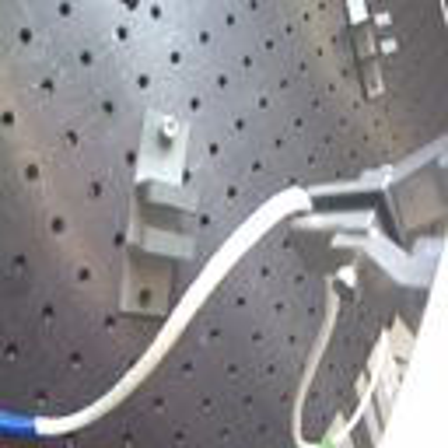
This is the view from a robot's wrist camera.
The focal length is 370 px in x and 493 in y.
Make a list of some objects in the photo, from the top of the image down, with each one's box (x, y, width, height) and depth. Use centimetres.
- gray plastic bracket: [119, 108, 81, 210]; 17.7 cm
- silver metal bolt: [161, 116, 17, 28]; 20.0 cm

